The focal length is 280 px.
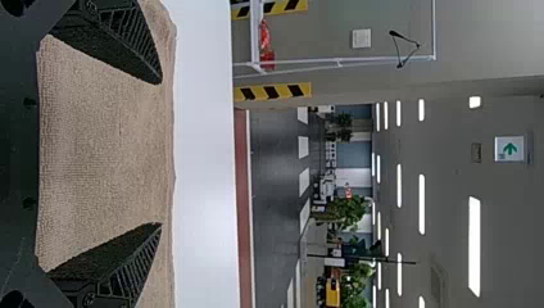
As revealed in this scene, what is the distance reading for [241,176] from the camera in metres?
3.046

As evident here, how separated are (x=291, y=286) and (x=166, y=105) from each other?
5.903 meters

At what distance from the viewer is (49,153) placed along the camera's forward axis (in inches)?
8.11

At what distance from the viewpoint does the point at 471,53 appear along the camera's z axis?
5.869ft

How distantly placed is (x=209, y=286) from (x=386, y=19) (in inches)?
80.96

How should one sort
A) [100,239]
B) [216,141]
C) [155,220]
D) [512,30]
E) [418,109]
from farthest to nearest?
[418,109] → [512,30] → [216,141] → [155,220] → [100,239]

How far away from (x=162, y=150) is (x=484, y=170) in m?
4.075

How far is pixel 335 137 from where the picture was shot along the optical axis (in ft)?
33.836

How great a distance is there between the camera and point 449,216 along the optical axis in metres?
4.483

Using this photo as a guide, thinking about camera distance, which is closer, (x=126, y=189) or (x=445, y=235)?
(x=126, y=189)

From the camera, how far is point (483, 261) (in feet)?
11.156

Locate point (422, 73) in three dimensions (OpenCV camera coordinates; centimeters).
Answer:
(101.9, -53.6, 186.8)

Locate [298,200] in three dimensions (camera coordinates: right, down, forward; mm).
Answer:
(614, 1129, 6550)

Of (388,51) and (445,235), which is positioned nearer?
(388,51)

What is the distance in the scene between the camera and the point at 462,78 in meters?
1.805

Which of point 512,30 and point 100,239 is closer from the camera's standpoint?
point 100,239

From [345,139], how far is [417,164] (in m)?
4.035

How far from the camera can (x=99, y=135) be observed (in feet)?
0.823

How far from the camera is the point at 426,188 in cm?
575.5

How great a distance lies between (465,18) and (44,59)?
2.281m

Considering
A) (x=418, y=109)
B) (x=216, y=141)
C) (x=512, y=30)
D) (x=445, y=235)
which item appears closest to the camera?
(x=216, y=141)

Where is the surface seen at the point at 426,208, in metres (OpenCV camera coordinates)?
(3.219, 1.162, 5.757)

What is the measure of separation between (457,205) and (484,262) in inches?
39.31
